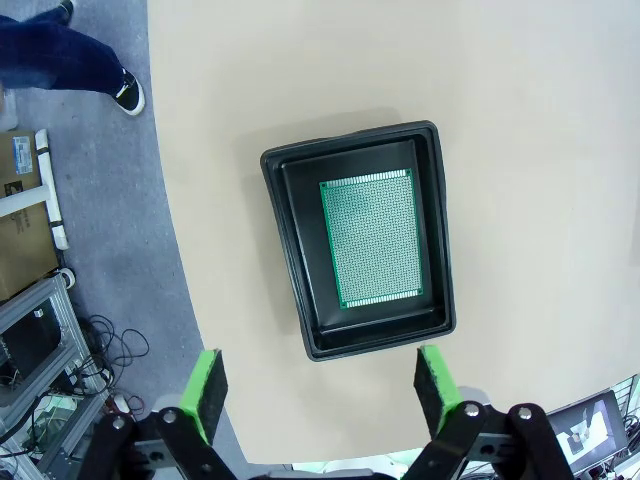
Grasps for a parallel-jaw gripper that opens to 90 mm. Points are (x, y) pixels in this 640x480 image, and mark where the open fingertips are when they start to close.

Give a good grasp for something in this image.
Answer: [[415, 234], [451, 227]]

